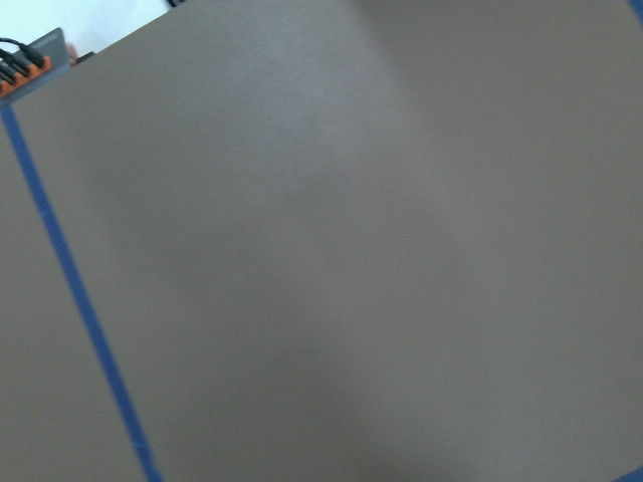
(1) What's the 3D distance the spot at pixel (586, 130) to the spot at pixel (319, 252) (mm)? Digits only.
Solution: 182
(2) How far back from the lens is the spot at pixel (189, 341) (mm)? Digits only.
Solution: 300
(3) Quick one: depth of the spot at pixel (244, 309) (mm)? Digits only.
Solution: 299
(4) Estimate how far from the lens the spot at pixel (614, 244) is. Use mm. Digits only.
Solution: 280
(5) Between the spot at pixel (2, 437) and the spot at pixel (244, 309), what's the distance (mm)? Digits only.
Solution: 185
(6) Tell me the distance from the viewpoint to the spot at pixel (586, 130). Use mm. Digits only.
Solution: 288
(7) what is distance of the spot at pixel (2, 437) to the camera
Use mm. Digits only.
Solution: 308
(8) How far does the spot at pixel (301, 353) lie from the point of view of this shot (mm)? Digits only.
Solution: 292
